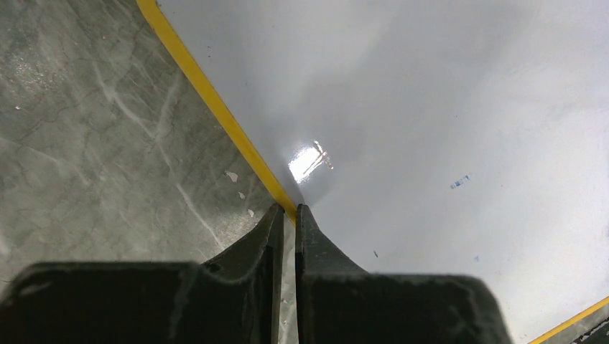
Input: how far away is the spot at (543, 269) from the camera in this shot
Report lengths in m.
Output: about 0.22 m
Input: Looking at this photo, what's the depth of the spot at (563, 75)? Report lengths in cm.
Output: about 16 cm
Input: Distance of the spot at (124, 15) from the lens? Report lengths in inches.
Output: about 4 in
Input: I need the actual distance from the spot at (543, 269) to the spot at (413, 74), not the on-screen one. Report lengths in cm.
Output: about 18 cm
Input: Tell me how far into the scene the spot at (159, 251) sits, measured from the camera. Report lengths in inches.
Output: about 6 in
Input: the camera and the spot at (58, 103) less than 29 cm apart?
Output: yes
